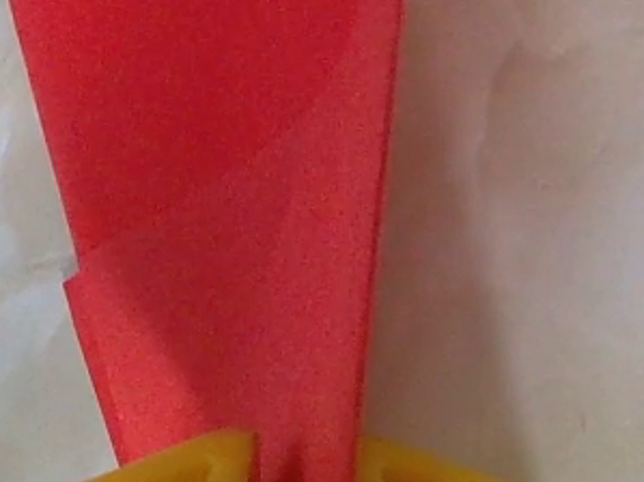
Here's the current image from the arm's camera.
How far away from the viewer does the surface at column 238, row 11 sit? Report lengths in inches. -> 4.7
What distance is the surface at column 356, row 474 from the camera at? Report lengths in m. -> 0.081
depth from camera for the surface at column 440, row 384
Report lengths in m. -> 0.101
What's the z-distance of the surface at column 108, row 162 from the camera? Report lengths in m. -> 0.123
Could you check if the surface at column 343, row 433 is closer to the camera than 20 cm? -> Yes.
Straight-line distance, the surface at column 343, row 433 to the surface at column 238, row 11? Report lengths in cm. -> 6.2
